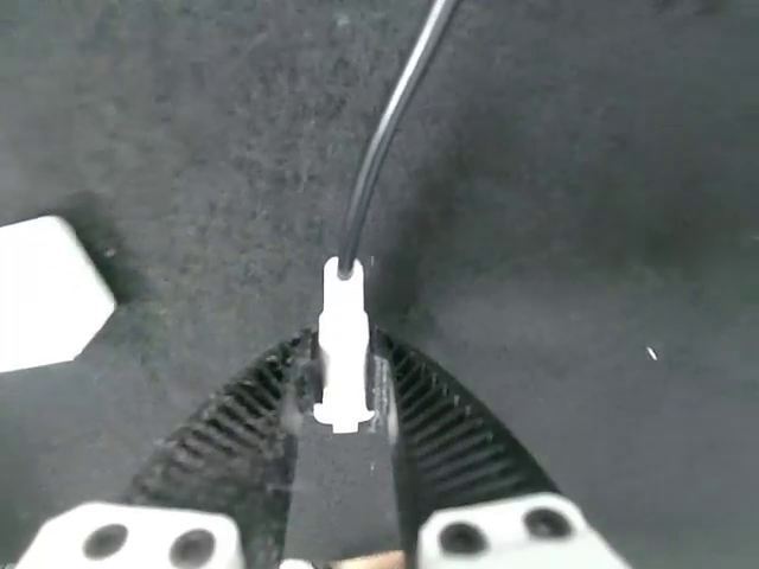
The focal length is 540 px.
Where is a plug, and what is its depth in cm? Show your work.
Pixel: (344, 309)
Opposite edges: (343, 280), (343, 433)
Span in pixels = 433 - 280 = 153 px
Physical span: about 3.5 cm
Depth = focal length * physical span / span in pixels = 540 * 3.5 / 153 = 12.4 cm
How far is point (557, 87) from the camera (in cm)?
11.0
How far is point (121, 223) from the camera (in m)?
0.13
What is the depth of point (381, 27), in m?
0.11
